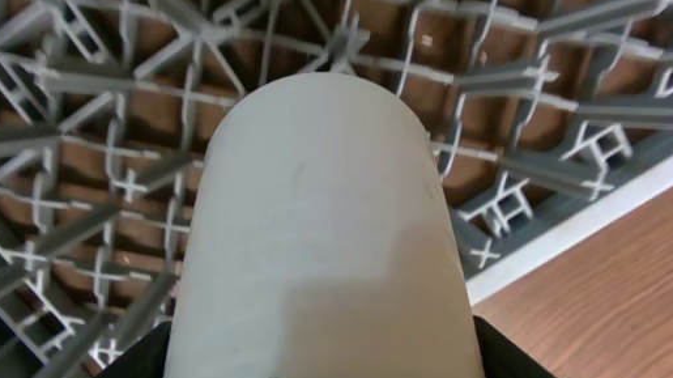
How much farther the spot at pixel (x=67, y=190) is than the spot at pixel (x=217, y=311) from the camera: 17.7 cm.
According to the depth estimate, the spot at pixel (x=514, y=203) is 27.1 cm from the camera.
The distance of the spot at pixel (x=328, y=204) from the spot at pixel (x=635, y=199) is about 26.5 cm.
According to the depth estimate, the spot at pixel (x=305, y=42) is 23.7 cm from the camera.
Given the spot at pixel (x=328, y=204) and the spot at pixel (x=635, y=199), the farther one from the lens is the spot at pixel (x=635, y=199).
